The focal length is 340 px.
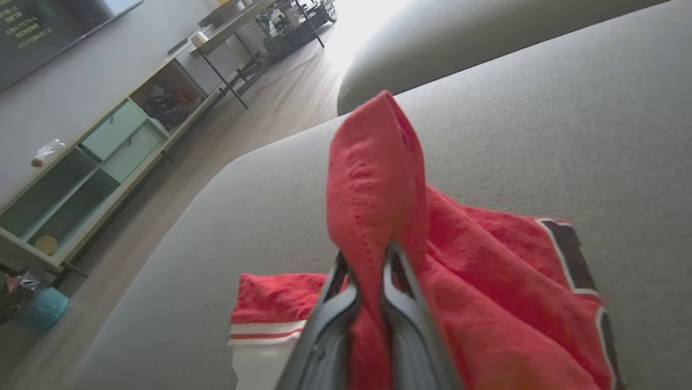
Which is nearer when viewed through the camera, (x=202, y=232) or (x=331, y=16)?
(x=202, y=232)

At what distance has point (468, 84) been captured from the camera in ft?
1.259

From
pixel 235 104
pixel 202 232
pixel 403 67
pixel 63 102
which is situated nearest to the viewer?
pixel 202 232

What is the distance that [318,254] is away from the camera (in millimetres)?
306

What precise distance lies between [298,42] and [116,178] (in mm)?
1761

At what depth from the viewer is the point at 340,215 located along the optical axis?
98 millimetres

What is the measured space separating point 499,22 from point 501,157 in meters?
0.388

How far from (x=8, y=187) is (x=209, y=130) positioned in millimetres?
1182

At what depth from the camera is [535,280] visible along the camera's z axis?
0.397 feet

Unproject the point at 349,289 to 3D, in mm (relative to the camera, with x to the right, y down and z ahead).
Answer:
(1, 24, 84)

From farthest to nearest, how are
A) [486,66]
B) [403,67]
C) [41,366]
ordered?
1. [41,366]
2. [403,67]
3. [486,66]

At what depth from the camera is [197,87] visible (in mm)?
2577

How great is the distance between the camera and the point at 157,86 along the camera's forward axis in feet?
8.491

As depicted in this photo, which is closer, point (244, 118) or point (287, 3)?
point (244, 118)

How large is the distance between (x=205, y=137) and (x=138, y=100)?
1.667 feet

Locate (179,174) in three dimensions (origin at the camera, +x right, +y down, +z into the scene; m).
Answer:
(-1.054, -0.123, 2.216)

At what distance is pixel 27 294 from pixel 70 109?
1.181m

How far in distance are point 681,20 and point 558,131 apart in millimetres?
169

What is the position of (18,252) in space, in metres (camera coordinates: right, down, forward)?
(-1.634, 0.284, 1.703)

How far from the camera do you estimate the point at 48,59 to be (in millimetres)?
2102

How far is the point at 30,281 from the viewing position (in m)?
1.608

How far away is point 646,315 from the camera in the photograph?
147mm
